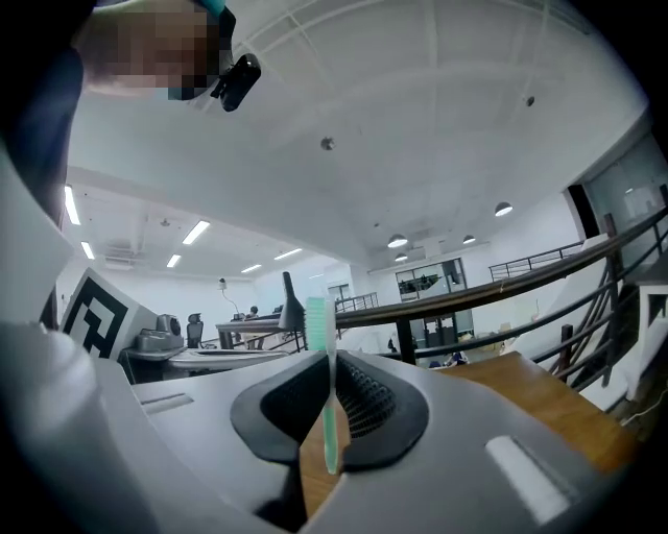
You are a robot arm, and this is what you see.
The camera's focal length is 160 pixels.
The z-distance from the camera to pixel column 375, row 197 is 366.1 centimetres.
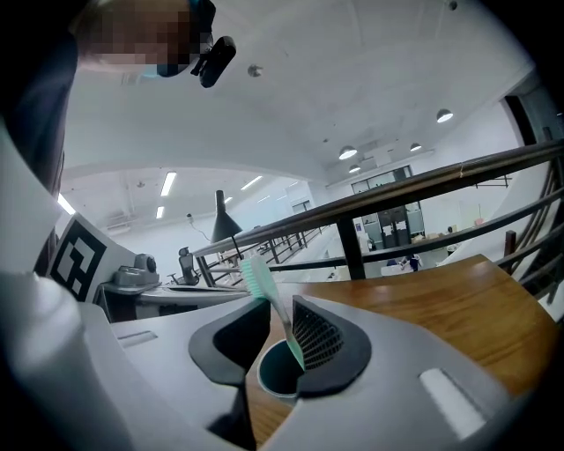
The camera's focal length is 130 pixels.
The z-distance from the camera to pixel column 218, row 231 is 48.8 centimetres.
